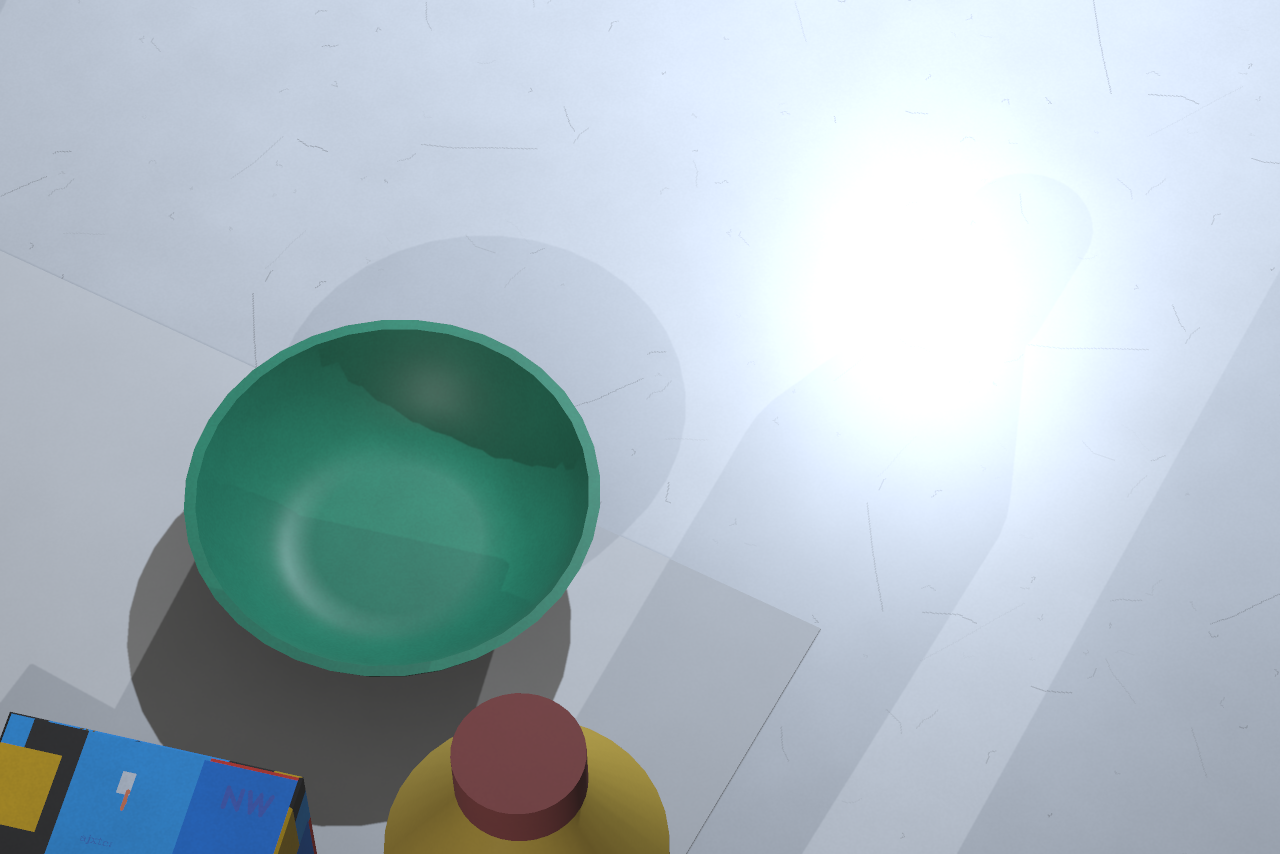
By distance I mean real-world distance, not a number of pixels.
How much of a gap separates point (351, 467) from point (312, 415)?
0.057 ft

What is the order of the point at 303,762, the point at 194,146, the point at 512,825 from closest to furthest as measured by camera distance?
the point at 512,825 < the point at 303,762 < the point at 194,146

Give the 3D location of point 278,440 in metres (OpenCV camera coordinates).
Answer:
(-0.095, 0.004, 1.171)

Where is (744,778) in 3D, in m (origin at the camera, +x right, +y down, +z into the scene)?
(0.027, 0.090, 1.130)

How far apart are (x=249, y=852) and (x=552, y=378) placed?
0.199 meters

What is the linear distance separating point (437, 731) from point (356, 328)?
112 millimetres

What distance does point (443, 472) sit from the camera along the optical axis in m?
1.175

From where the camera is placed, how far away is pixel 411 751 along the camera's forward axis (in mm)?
1136

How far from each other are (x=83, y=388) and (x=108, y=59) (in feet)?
0.363

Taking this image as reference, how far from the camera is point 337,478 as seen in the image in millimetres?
1175

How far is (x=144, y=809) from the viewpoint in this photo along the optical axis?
105.3 cm

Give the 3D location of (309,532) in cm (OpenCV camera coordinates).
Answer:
(-8.7, 2.8, 116.6)

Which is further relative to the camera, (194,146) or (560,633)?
(194,146)

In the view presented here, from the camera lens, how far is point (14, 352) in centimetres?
120.3

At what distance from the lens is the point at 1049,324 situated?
3.943ft

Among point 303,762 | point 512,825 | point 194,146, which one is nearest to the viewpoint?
point 512,825

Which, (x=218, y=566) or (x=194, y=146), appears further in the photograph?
(x=194, y=146)

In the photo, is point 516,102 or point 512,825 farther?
point 516,102

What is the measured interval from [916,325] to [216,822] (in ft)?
0.857

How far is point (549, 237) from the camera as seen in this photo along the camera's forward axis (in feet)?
4.003

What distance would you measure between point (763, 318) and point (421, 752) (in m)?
0.160

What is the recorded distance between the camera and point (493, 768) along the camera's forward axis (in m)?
0.971

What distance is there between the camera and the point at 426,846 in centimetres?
99.5
